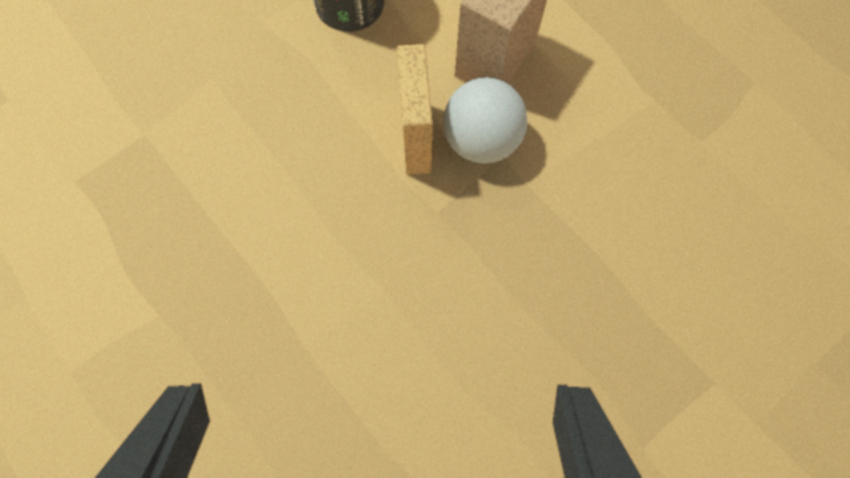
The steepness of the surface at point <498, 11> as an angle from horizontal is 0°.
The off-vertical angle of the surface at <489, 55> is 0°.
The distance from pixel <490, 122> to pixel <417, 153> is 3.9 cm.
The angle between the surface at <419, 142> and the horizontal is 90°.
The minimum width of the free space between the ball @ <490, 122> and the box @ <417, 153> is 0.8 cm.
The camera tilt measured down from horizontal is 71°.
